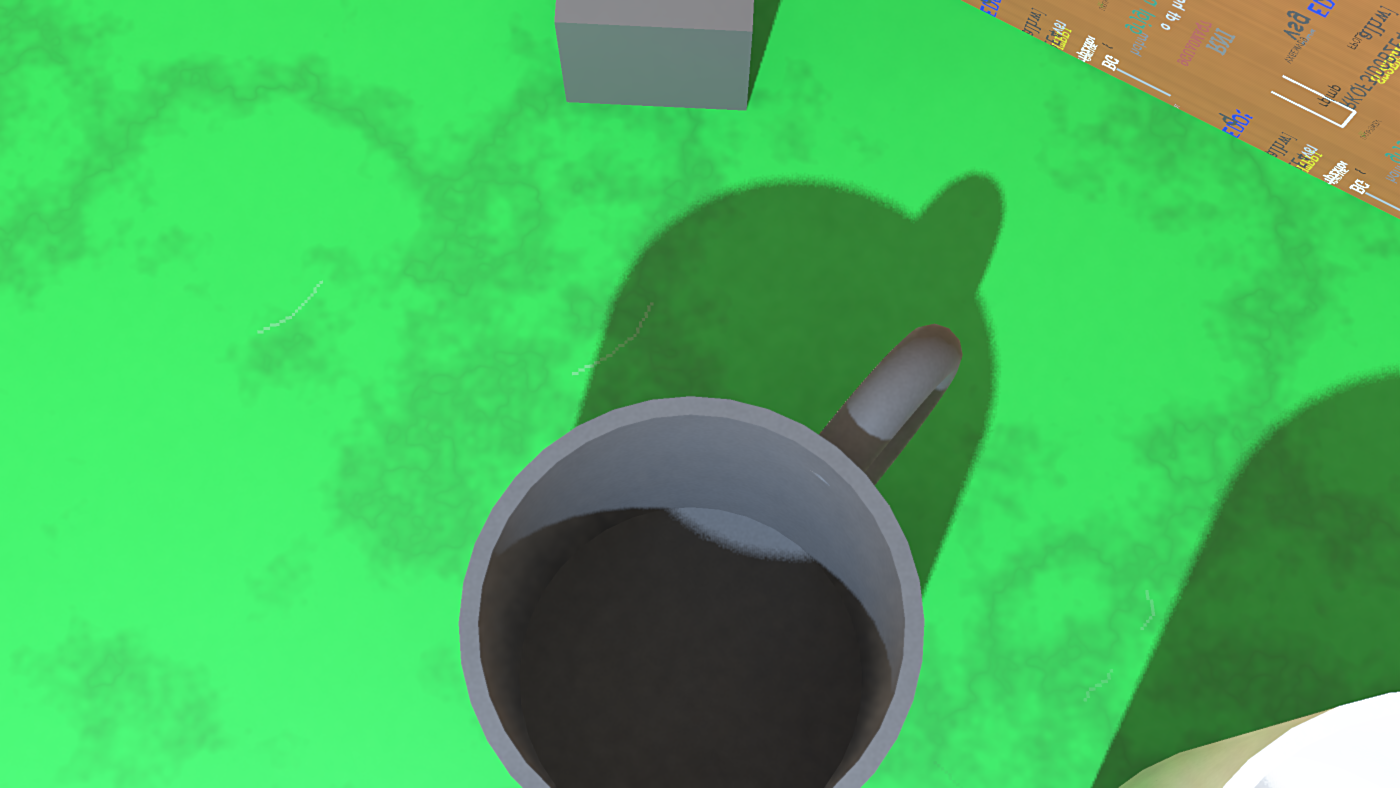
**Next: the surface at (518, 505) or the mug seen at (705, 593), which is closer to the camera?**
The surface at (518, 505).

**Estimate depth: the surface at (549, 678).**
36.6 cm.

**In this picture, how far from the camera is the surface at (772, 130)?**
39.9 cm.

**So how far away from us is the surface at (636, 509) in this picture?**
36.7 cm.

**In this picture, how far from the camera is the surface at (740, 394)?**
38.4 cm.

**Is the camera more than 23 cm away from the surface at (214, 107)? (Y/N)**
Y.

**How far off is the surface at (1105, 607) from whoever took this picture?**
37.4 cm.

